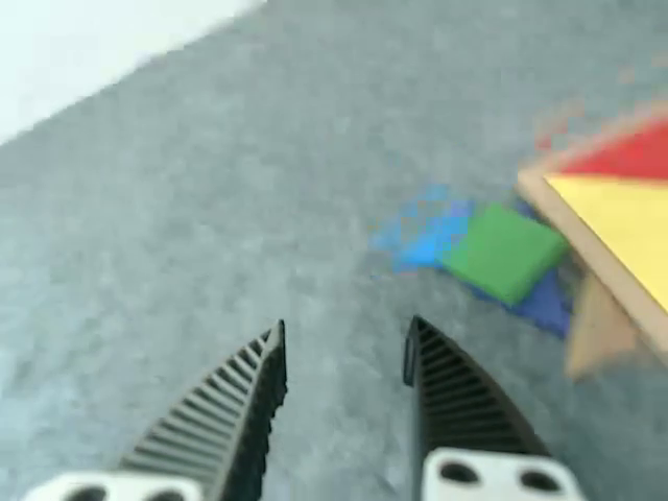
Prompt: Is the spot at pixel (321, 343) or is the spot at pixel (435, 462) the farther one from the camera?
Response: The spot at pixel (321, 343).

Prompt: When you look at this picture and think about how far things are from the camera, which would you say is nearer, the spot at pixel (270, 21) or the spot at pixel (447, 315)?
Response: The spot at pixel (447, 315).

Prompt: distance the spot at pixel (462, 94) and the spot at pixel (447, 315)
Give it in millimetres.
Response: 122 mm.

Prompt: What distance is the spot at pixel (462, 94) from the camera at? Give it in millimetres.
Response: 248 mm.

